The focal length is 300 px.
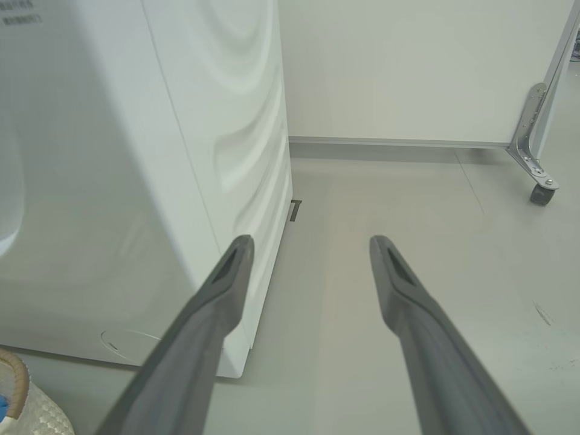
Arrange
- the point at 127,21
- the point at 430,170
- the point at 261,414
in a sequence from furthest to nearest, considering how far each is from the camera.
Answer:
the point at 430,170 > the point at 261,414 > the point at 127,21

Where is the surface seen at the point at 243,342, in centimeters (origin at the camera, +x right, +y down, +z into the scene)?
(-6.3, 16.7, 38.8)

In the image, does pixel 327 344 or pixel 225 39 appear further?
pixel 327 344

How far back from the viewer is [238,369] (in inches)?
15.14

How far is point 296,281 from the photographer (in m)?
0.561

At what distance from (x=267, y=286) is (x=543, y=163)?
2.944 ft

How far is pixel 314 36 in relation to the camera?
2.308 ft

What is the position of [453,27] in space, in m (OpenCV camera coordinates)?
(0.352, -0.410, 0.652)

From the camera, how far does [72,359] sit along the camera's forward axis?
44.9 centimetres

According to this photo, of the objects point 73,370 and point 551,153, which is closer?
point 73,370

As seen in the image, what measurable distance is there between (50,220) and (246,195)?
0.674 ft

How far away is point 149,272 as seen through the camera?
0.261 m

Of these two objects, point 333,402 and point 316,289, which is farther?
point 316,289

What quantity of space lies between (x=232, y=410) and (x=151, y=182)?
0.340 meters

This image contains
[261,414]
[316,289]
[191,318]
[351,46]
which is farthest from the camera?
[351,46]

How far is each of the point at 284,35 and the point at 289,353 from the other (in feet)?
2.230

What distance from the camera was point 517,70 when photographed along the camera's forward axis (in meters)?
0.682

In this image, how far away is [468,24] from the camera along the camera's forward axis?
644 millimetres

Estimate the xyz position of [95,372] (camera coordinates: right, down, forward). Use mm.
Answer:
(-294, 233, 433)

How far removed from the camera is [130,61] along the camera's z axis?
0.567ft

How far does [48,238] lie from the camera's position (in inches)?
9.78

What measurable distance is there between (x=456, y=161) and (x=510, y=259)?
16.14 inches

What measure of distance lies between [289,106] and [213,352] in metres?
0.806
